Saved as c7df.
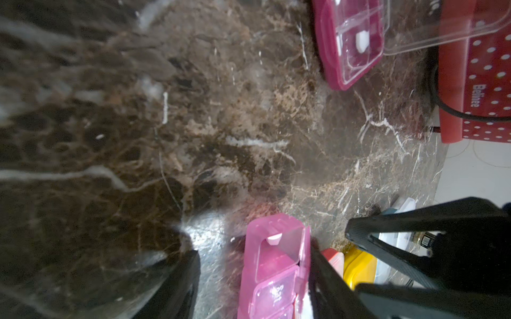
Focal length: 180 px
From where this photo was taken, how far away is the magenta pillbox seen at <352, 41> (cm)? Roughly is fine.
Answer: 13
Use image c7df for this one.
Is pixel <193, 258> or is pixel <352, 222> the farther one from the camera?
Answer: pixel <352, 222>
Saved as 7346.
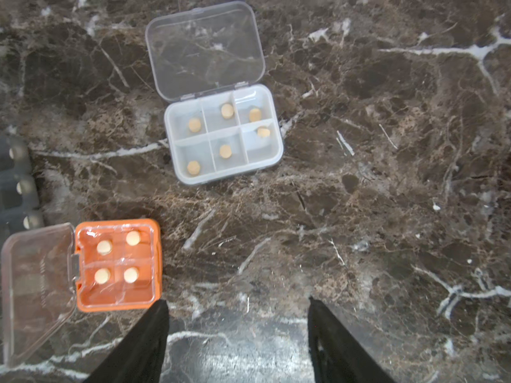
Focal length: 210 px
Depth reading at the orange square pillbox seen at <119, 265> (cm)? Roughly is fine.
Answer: 17
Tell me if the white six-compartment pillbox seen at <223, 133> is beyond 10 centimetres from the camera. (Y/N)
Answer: Y.
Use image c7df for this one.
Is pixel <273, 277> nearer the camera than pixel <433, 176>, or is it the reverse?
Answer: pixel <273, 277>
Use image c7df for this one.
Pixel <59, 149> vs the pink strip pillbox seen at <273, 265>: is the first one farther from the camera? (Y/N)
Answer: N.
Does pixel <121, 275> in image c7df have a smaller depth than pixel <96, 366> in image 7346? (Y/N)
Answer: Y.
